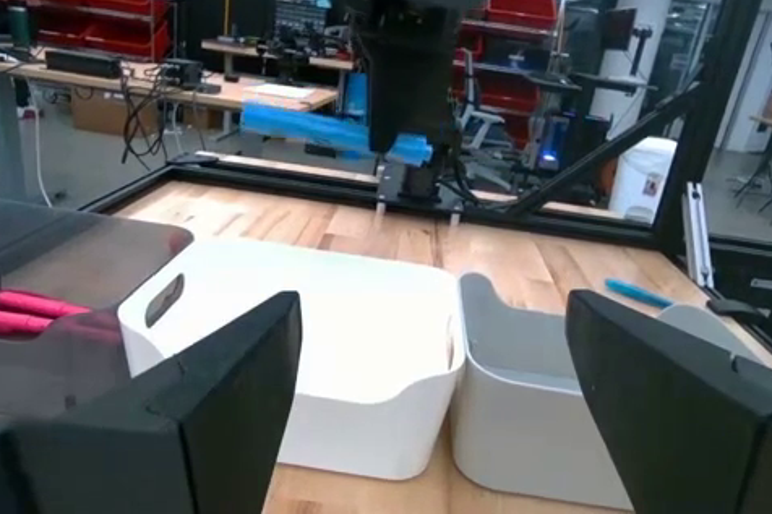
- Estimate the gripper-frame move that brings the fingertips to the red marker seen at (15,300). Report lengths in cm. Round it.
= left: 30, then down: 13, then forward: 25
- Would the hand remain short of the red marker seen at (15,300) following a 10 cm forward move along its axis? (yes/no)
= yes
